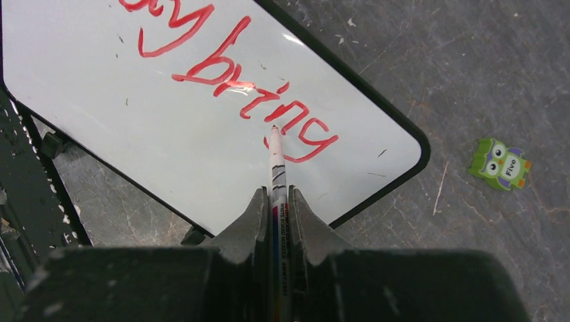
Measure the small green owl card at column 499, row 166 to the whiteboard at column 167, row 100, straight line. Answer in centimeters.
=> Just about 38.7 cm.
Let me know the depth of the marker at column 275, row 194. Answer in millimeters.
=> I'd estimate 125 mm.
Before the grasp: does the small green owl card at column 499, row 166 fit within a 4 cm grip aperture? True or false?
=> false
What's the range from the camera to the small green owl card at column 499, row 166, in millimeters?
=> Close to 359 mm.
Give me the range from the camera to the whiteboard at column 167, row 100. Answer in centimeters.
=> That's 21.1 cm.
